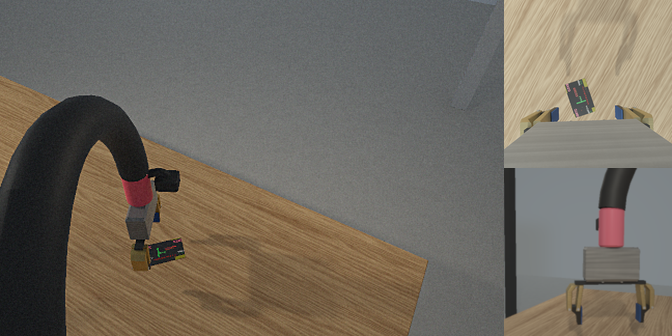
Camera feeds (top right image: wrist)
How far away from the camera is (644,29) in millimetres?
216

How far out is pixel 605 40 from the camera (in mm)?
216

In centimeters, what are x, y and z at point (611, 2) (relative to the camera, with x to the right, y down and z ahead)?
(5.8, -19.7, 21.4)

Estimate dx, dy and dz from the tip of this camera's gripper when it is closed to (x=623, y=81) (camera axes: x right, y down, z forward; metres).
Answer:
(0.090, -0.058, 0.055)

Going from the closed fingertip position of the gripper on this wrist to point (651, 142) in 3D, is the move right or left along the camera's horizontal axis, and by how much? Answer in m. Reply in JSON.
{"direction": "right", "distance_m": 0.038}

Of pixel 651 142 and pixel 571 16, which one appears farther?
pixel 571 16

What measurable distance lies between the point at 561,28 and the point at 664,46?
0.840 ft

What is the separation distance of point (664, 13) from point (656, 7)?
0.074 ft

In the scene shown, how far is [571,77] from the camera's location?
21.7 cm

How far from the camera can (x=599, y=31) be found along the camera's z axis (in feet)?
0.707

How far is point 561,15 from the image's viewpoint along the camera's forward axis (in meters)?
0.214

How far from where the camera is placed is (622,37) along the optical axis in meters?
0.216

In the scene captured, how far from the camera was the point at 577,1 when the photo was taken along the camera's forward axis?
21.3 centimetres

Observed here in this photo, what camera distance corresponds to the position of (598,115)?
220 mm

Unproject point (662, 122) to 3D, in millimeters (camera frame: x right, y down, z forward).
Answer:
(185, 95, 222)

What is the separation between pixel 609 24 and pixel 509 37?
24.3 cm

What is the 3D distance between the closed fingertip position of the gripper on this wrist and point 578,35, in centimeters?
17.8

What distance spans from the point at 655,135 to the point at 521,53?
11.06 inches

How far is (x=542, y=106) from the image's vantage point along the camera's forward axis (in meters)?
0.218

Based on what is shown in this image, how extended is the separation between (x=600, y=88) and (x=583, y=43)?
117 mm

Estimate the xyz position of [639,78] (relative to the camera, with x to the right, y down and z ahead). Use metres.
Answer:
(0.128, -0.013, 0.219)

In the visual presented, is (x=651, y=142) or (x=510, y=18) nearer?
(x=651, y=142)

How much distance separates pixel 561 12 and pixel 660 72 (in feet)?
0.924
